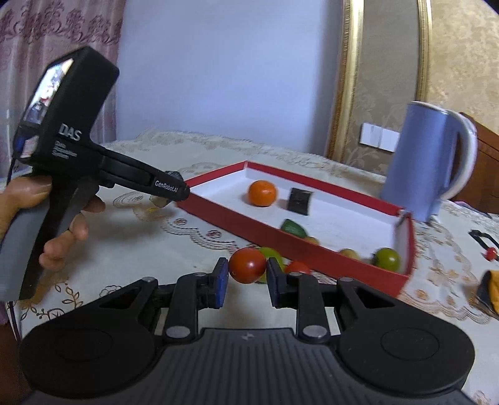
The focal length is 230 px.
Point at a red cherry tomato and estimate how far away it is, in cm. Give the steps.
Position in the image: (248, 262)
Edge pixels: (247, 247), (247, 283)
Size in the image = 283 - 247 = 36 px
Physical size: about 2.2 cm
Distance from the camera = focal length * physical size / size in the image = 230 * 2.2 / 36 = 14.1 cm
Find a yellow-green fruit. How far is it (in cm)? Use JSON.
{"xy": [351, 253], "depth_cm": 22.3}
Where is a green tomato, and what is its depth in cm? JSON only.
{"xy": [387, 259], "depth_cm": 21.5}
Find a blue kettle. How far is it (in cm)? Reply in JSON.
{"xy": [418, 182], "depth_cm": 35.8}
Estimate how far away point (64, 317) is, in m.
0.050
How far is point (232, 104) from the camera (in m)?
1.034
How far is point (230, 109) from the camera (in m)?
1.046
